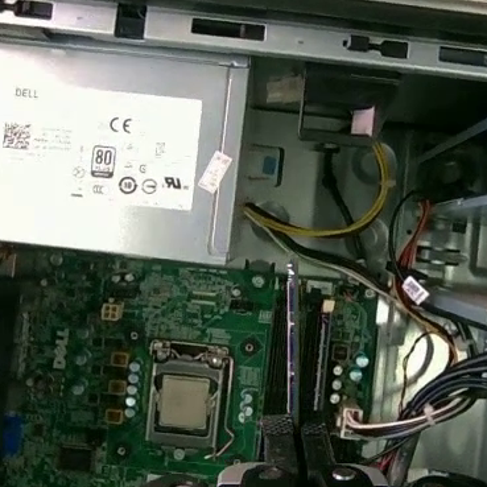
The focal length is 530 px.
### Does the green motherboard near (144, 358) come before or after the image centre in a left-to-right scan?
before

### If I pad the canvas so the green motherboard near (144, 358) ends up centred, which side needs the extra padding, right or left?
left

